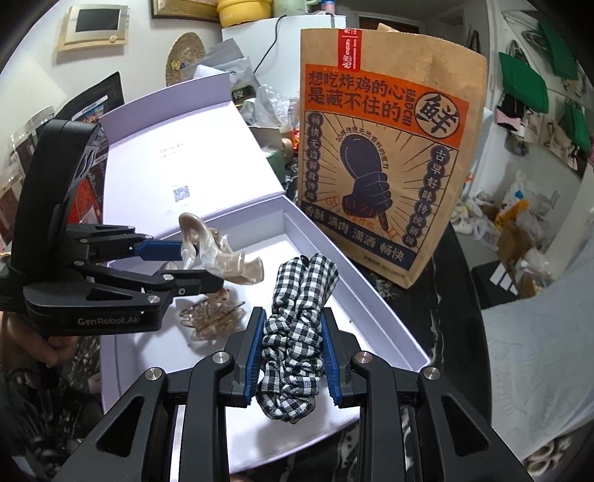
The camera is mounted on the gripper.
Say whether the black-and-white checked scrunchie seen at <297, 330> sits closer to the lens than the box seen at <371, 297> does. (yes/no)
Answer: Yes.
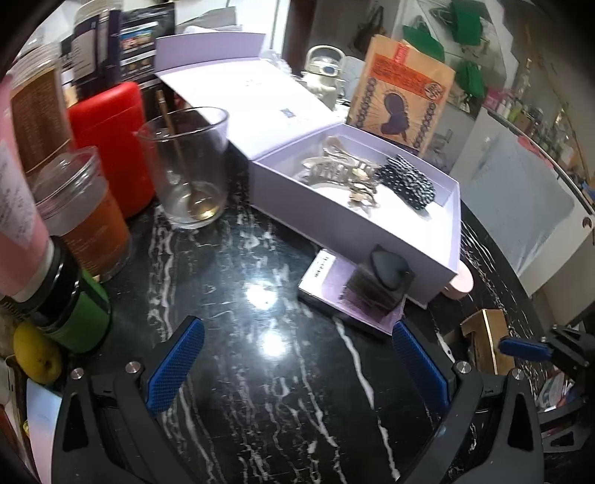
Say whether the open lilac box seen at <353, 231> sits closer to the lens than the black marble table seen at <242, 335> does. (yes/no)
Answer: No.
